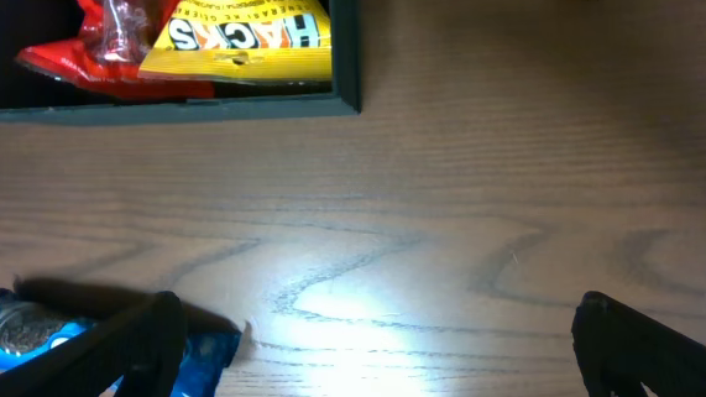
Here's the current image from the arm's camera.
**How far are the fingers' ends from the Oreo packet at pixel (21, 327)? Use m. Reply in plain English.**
Close to 0.291m.

